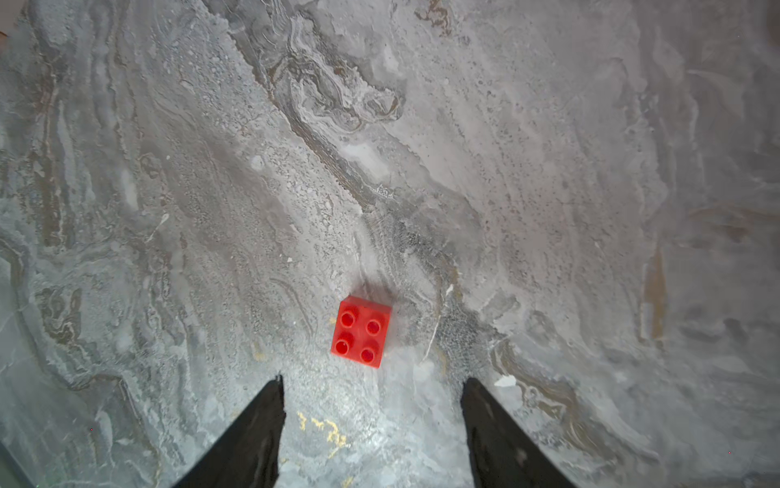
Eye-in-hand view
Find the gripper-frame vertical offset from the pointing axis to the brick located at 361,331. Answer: Down by 31 millimeters
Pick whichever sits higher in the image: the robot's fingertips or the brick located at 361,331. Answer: The brick located at 361,331
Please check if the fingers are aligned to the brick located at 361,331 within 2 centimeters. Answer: No
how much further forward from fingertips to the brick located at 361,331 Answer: 62 millimeters
